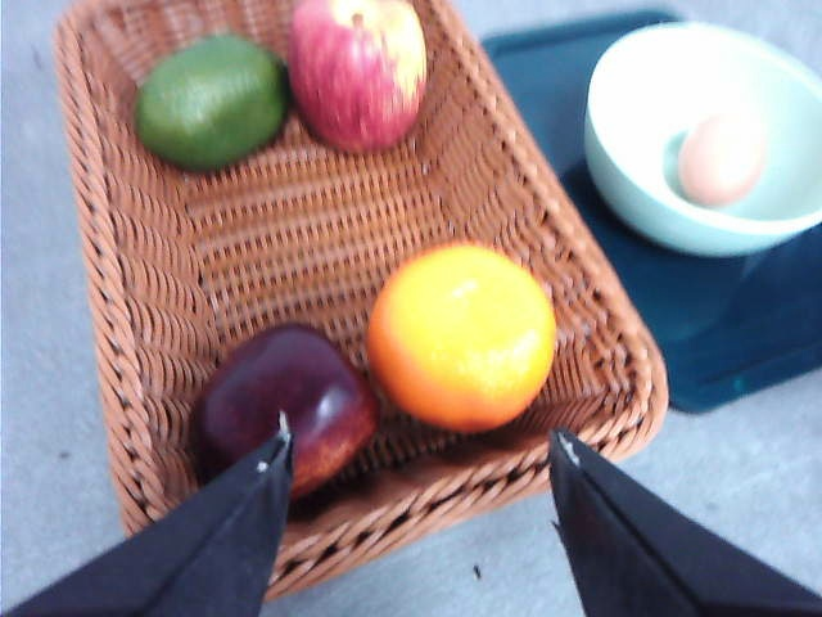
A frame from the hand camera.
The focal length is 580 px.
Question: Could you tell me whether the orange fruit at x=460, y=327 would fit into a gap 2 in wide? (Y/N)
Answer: N

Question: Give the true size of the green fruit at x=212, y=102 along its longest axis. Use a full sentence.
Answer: The longest measurement of the green fruit at x=212, y=102 is around 3.1 in.

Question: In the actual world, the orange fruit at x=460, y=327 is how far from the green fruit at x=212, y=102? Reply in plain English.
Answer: Straight-line distance, the orange fruit at x=460, y=327 to the green fruit at x=212, y=102: 6.4 in.

